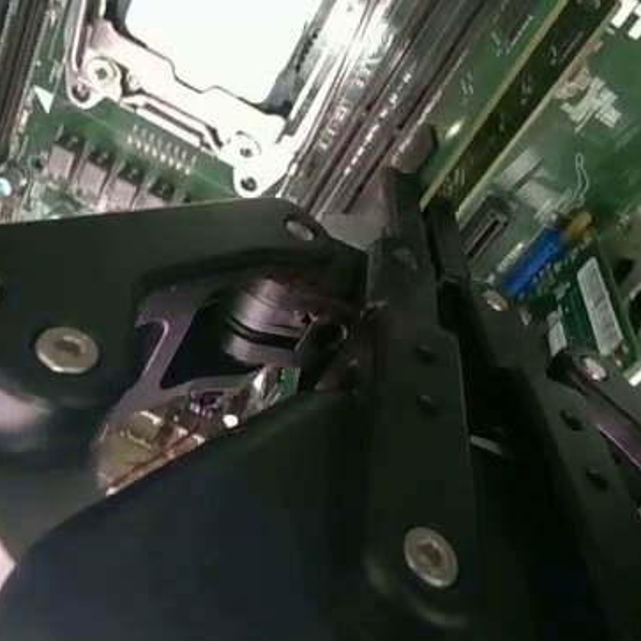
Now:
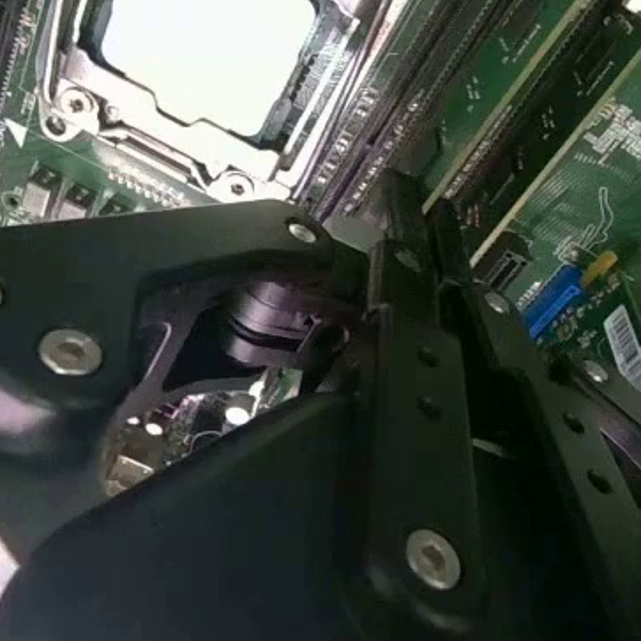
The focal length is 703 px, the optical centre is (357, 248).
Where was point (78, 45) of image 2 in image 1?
[104, 17]
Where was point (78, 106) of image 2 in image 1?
[102, 75]
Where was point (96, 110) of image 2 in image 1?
[118, 78]
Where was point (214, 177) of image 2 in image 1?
[224, 141]
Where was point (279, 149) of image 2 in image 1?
[285, 115]
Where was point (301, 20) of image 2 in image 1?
out of view
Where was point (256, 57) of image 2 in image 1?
[265, 29]
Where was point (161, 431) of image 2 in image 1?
hidden
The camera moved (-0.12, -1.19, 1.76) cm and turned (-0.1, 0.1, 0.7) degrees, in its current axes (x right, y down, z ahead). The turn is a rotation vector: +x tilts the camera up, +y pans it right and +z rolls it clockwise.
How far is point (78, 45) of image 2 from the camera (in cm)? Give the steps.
Same point in image 1: (104, 17)
Lens distortion: small
With the camera's turn undone = (104, 17) rotated by (0.1, -0.1, -0.7) degrees = (100, 19)
Disparity in y = 19 - 45 = -26 px
Pixels from centre = 19 - 248 = -229 px
Depth = (focal length * move down - pixels from centre * move ahead) / disparity = (703 * (-1.19) - (-229) * 1.76) / (-26) = (-836.57 - (-403.04)) / (-26) = -433.53 / (-26) = 16.7 cm
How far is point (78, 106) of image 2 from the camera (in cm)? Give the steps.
Same point in image 1: (102, 75)
Lens distortion: small
With the camera's turn undone = (102, 75) rotated by (0.1, -0.1, -0.7) degrees = (98, 77)
Disparity in y = 77 - 106 = -29 px
Pixels from centre = 77 - 248 = -171 px
Depth = (focal length * move down - pixels from centre * move ahead) / disparity = (703 * (-1.19) - (-171) * 1.76) / (-29) = (-836.57 - (-300.96)) / (-29) = -535.61 / (-29) = 18.5 cm
